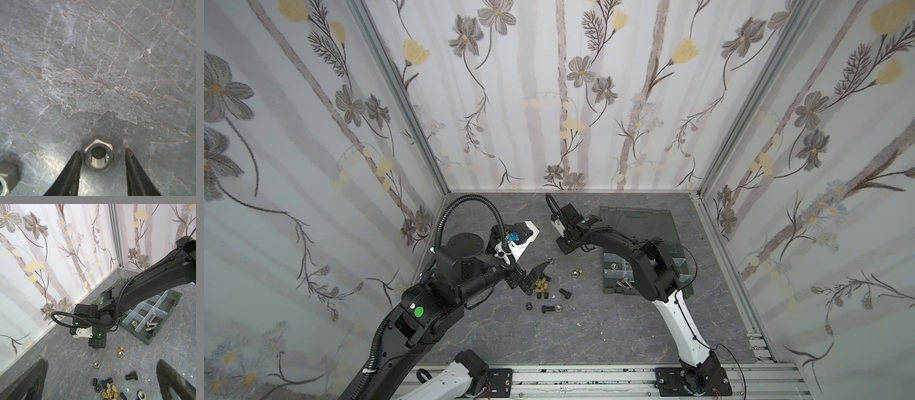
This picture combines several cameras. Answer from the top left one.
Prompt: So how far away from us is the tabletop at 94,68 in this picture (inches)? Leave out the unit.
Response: 4

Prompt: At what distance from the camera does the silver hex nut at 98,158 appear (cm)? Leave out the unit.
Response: 10

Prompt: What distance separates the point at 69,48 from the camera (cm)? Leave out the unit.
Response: 10

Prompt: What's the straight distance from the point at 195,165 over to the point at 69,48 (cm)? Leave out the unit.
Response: 16

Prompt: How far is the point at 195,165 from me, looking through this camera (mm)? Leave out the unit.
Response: 104

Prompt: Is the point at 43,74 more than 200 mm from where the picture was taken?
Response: no

